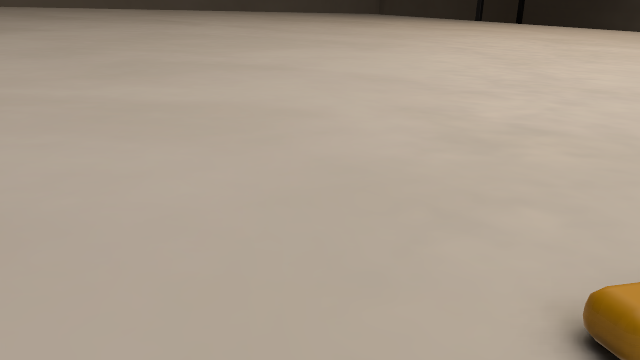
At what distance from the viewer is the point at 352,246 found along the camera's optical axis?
9.56 inches

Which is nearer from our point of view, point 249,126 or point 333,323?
point 333,323

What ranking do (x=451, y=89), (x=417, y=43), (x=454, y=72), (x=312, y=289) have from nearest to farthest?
(x=312, y=289)
(x=451, y=89)
(x=454, y=72)
(x=417, y=43)

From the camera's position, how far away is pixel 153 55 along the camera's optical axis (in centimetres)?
91.3

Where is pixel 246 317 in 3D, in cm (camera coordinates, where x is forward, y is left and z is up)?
(18.6, 2.3, -4.3)

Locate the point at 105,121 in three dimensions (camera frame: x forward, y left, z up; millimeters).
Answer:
(450, 163, 44)

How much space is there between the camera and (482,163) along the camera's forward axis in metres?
0.377

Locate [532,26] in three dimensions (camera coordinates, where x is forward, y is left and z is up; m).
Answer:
(2.921, -1.049, 0.758)

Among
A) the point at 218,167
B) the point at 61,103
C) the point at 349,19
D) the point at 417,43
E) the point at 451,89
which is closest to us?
the point at 218,167

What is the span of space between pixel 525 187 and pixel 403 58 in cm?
73.8

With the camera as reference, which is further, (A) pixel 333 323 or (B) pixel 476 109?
(B) pixel 476 109

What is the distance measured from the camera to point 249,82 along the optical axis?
0.679m

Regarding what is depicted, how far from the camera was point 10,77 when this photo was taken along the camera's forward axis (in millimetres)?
640

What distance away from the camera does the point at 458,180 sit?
0.339 m

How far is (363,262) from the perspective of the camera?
22.8 cm

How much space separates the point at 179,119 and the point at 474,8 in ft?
14.477

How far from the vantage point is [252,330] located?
0.179 meters

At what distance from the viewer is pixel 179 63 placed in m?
0.827

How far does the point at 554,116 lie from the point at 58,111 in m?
0.435

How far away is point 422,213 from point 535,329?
10.4 cm

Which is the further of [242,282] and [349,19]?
[349,19]

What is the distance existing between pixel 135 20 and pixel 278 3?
2.709 m

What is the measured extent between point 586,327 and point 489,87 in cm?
57.9
